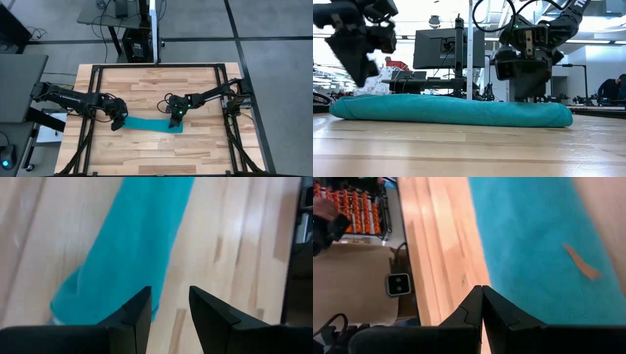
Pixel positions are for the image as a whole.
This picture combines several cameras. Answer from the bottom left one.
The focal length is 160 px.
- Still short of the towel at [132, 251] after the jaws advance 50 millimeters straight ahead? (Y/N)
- Y.
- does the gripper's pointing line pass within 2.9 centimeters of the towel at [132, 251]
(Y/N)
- N.
